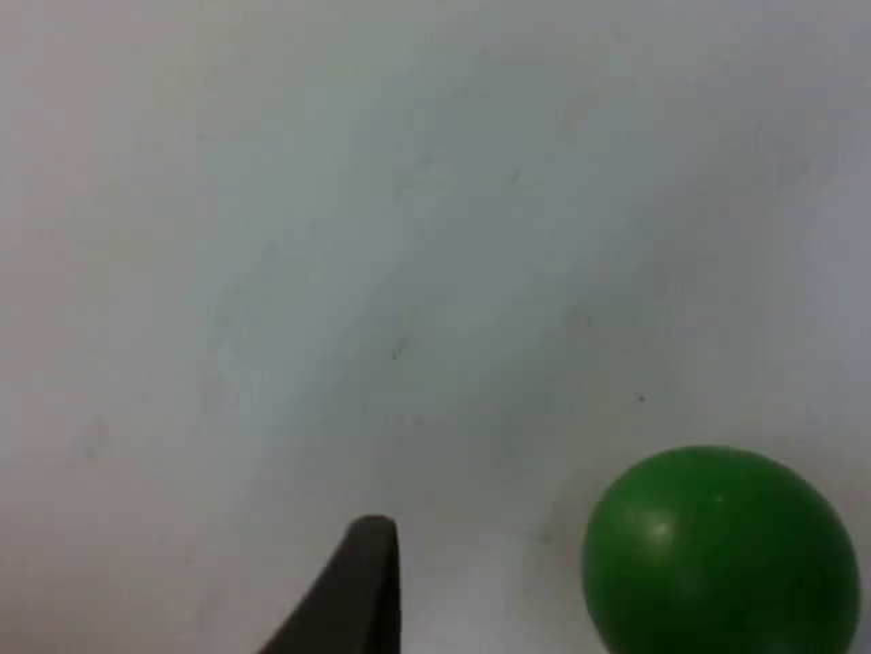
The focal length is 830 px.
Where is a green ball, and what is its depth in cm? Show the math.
Position in the image: (721, 553)
Edge pixels: (583, 550), (853, 550)
Apparent size = 853 - 583 = 270 px
Actual size ~ 4.3 cm
Distance = focal length * actual size / apparent size = 830 * 4.3 / 270 = 13.2 cm
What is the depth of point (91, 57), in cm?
18.9
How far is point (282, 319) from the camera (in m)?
0.177
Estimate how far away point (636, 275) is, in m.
0.178
